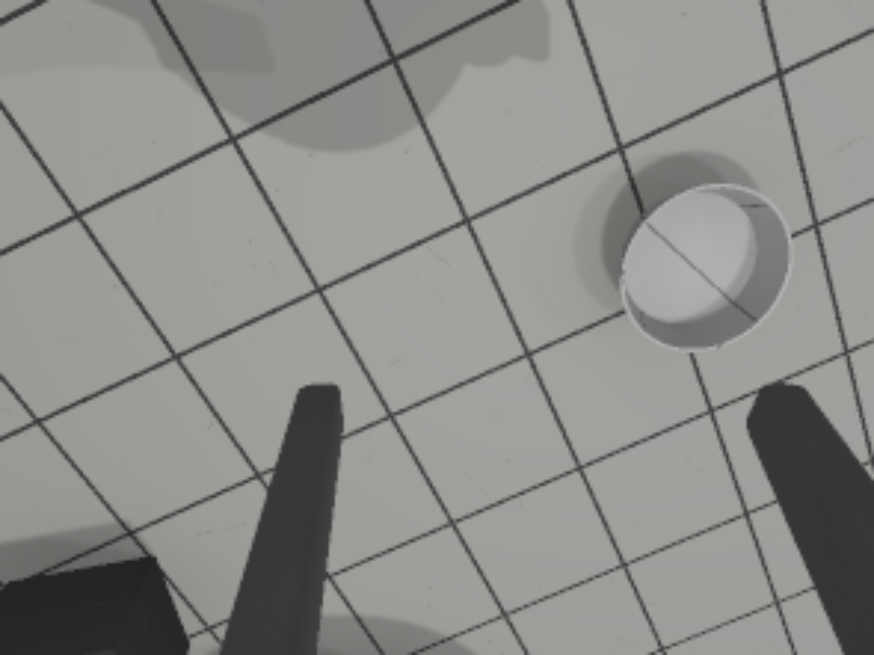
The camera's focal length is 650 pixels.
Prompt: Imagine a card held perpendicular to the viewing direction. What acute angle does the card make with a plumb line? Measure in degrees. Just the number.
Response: 66

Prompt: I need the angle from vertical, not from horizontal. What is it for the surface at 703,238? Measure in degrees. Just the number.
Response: 90

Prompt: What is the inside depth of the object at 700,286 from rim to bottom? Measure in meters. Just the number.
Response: 0.012

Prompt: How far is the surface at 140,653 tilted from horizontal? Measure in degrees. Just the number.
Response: 90

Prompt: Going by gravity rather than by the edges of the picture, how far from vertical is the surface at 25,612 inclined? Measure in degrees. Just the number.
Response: 0

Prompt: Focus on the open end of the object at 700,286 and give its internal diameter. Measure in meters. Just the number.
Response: 0.054

